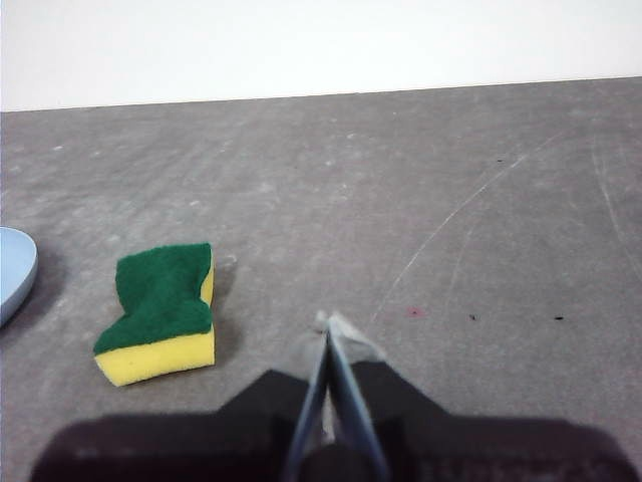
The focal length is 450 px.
> How far into the scene is pixel x=292, y=302, counting from the camera?
A. 33 centimetres
B. 19 centimetres
A.
> what's the real distance pixel x=295, y=411 to pixel x=205, y=253
A. 18 centimetres
B. 27 centimetres
B.
> What's the distance from my viewpoint to pixel x=577, y=350?
A. 57 centimetres
B. 27 centimetres
C. 39 centimetres
D. 19 centimetres
B.
> If you stretched a string from pixel x=182, y=33 straight to pixel x=106, y=398, how long would it be?
A. 8 centimetres
B. 66 centimetres
C. 16 centimetres
D. 33 centimetres
B.
> What is the direct line distance between pixel x=292, y=302 and pixel x=102, y=416?
A. 4 centimetres
B. 2 centimetres
C. 7 centimetres
D. 14 centimetres
D.
> For this image, determine the depth of pixel x=102, y=416.
A. 16 centimetres
B. 26 centimetres
B.
